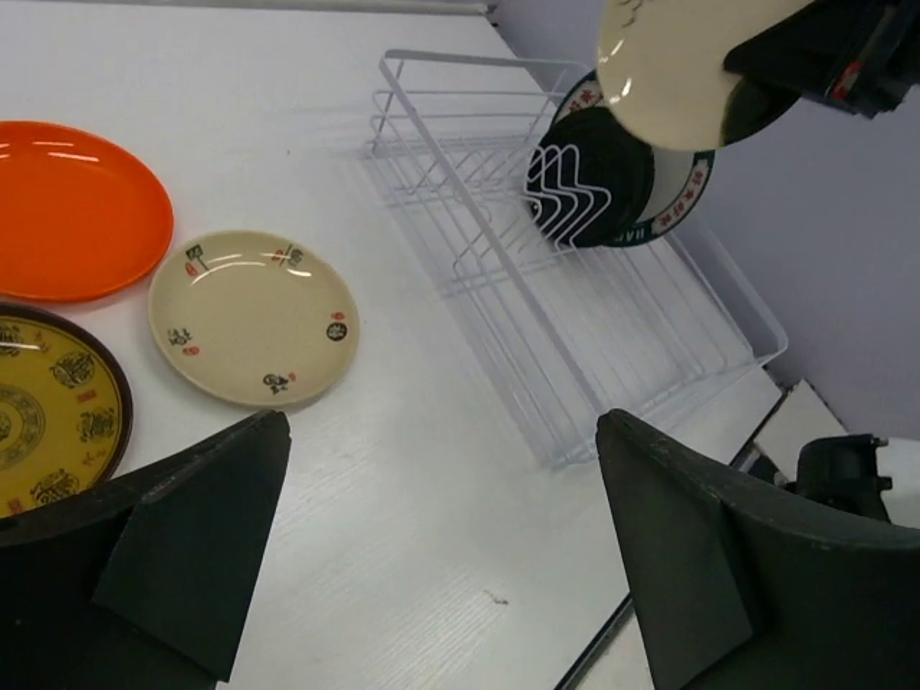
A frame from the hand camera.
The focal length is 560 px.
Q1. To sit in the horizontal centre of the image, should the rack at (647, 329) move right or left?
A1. Left

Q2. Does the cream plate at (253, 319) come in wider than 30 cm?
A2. No

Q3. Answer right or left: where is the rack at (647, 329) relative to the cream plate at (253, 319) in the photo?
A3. Right

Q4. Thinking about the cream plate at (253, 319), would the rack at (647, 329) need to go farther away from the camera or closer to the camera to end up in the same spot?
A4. Closer

